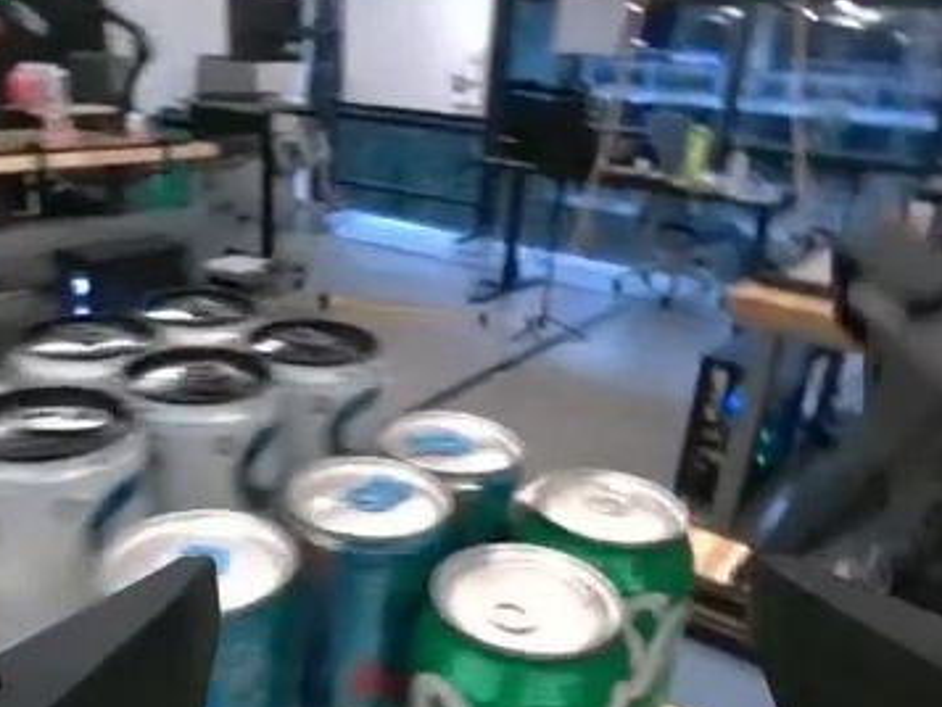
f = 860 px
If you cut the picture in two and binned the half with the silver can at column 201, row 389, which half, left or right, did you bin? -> left
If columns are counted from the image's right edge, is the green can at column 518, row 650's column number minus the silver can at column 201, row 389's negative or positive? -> negative
